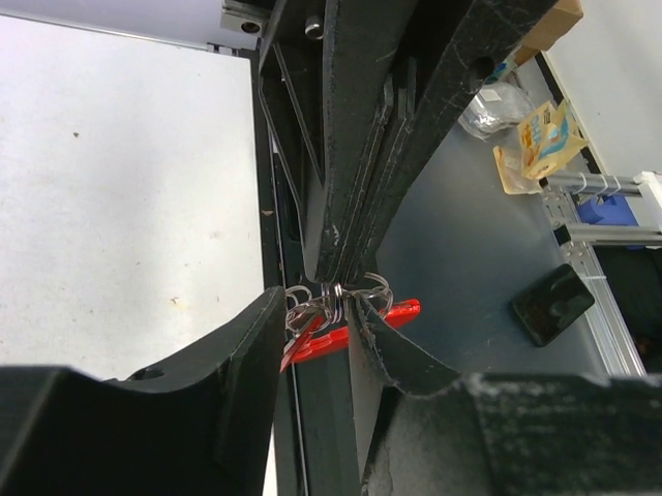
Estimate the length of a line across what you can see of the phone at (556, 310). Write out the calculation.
Real size ≈ 8.5 cm
Endpoints: (535, 281), (568, 327)
Size in the image = √((568 - 535)² + (327 - 281)²) = 57 px
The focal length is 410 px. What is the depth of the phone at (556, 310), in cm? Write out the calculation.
Depth = focal length · real size / size in the image = 410 · 8.5 / 57 = 61.1 cm
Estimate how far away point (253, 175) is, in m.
0.584
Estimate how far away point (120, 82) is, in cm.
57.6
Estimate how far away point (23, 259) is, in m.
0.440
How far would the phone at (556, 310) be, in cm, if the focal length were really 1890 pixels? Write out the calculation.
Depth = focal length · real size / size in the image = 1890 · 8.5 / 57 = 281.8 cm
